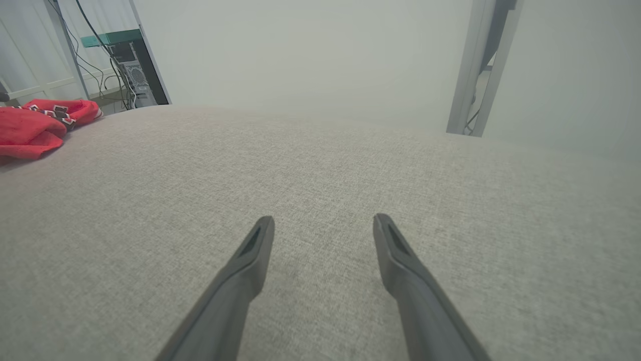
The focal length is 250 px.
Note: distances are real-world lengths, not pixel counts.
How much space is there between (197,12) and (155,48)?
28.4cm

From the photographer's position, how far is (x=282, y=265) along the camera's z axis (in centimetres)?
11.2

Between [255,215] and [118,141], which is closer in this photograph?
[255,215]

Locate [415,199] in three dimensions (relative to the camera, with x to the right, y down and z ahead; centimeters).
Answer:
(5.7, 0.0, 14.6)

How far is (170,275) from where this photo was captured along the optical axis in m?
0.114

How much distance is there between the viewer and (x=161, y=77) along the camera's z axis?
0.878m

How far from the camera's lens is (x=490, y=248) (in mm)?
112

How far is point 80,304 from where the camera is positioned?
0.347ft

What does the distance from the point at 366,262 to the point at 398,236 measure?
26 mm

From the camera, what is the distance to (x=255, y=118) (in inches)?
12.55

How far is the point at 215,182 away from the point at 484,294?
0.169m

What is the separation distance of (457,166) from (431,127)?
396 millimetres

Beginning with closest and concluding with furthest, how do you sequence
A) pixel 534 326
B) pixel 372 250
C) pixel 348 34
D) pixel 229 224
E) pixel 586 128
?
pixel 534 326 < pixel 372 250 < pixel 229 224 < pixel 586 128 < pixel 348 34

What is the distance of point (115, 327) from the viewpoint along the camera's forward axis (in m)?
0.096

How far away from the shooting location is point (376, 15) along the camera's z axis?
0.465m

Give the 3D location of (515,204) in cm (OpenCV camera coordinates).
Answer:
(11.0, 0.3, 13.7)

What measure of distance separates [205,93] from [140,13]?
309 mm

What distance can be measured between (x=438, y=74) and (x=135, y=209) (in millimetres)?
528

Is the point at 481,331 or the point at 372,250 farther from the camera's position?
the point at 372,250

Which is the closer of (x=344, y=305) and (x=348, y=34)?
(x=344, y=305)

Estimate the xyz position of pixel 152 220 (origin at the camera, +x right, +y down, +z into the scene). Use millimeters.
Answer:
(-100, 13, 147)

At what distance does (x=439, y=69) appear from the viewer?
1.523 ft

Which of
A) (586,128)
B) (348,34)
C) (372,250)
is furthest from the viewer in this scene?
(348,34)
